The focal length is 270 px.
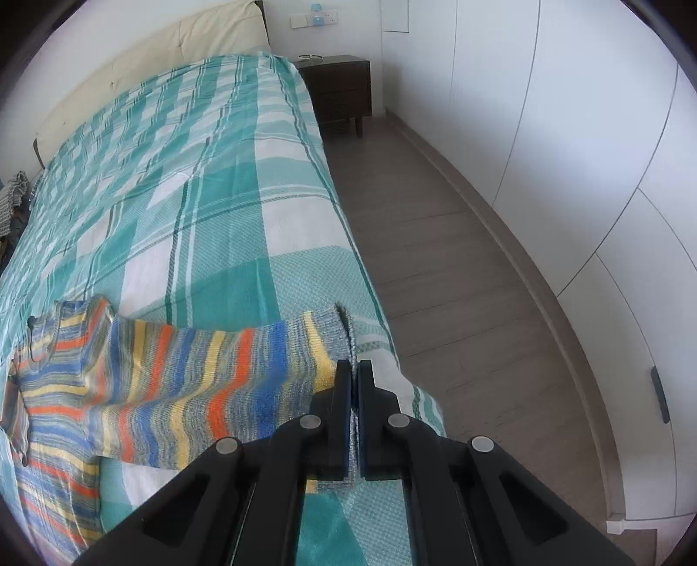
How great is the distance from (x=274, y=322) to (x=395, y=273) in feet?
2.138

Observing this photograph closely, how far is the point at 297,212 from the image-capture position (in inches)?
9.24

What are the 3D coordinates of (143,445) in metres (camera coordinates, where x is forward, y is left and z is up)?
(0.118, 0.139, -0.099)

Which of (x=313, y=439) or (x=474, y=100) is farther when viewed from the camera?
(x=474, y=100)

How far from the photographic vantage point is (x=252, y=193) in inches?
9.83

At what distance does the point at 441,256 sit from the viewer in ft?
2.674

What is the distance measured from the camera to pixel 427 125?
1.048m

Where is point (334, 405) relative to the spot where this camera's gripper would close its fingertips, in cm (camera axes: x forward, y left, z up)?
(-3.8, 0.7, -0.2)

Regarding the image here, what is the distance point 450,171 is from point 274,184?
99.6 centimetres

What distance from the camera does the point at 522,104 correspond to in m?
0.475

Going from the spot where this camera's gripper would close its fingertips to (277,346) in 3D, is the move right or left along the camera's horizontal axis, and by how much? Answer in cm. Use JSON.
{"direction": "left", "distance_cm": 4.6}

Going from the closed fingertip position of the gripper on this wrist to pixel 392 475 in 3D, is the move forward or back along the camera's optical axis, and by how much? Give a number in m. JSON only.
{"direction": "back", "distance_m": 0.064}

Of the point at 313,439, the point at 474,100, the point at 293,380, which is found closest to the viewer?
the point at 313,439

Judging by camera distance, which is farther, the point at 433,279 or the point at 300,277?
the point at 433,279

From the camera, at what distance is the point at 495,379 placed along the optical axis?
602 mm

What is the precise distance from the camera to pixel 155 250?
222 millimetres

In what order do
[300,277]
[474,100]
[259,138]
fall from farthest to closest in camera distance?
[474,100] → [259,138] → [300,277]

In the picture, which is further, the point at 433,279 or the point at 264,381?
the point at 433,279

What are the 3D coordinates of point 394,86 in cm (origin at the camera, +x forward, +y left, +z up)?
(114.3, -24.8, 117.6)

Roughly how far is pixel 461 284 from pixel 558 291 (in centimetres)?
31.2

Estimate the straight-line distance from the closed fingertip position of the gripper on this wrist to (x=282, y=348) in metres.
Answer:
0.051

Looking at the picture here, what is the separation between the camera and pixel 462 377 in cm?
61.3

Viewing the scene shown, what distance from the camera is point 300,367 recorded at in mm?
148

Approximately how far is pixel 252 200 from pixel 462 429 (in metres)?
0.629

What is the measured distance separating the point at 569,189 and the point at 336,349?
27.48 inches

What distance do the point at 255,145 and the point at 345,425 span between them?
0.374m

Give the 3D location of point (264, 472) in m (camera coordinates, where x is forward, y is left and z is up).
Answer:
(0.056, 0.022, -0.046)
